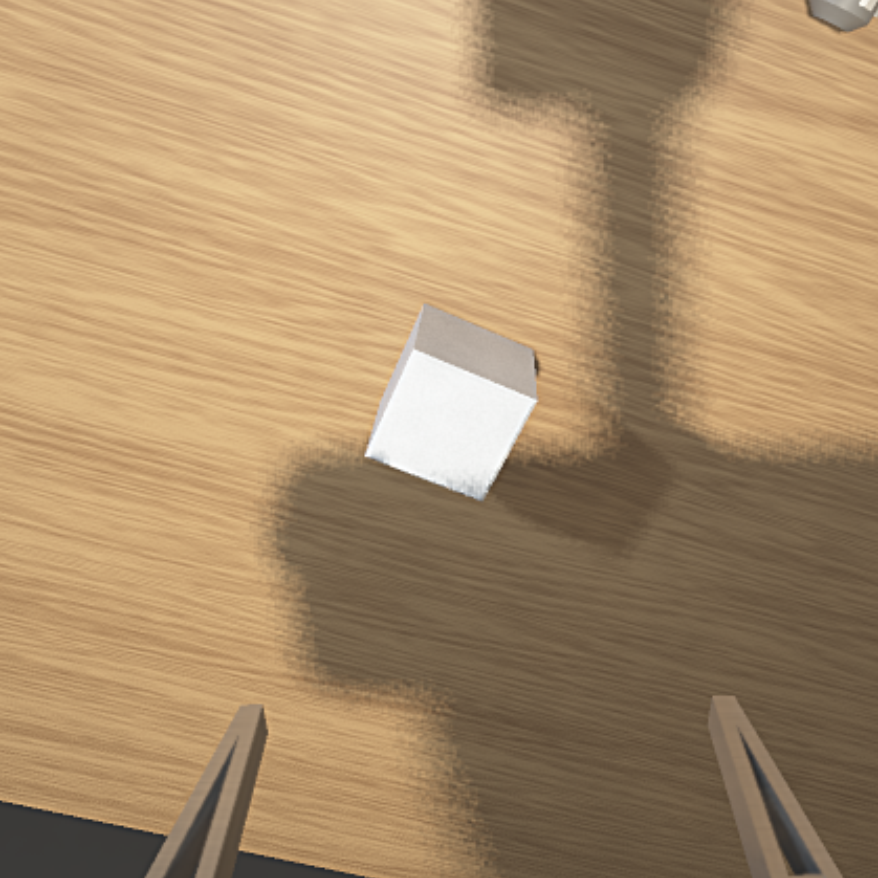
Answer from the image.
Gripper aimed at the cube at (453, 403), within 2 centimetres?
yes
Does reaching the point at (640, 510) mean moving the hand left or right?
right
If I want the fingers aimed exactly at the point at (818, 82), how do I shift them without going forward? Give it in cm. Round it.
right: 8 centimetres / up: 6 centimetres
